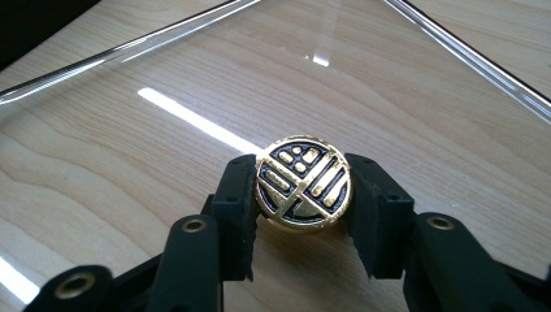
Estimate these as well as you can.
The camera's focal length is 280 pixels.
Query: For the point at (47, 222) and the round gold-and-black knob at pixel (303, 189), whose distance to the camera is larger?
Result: the point at (47, 222)
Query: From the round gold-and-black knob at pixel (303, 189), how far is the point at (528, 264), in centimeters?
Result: approx. 9.2 centimeters
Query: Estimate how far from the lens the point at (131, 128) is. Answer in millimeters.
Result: approx. 139 millimeters
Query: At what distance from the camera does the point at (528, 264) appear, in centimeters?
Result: approx. 10.4 centimeters
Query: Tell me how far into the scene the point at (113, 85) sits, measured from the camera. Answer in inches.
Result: approx. 6.0 inches
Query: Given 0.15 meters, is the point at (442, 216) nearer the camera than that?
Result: yes
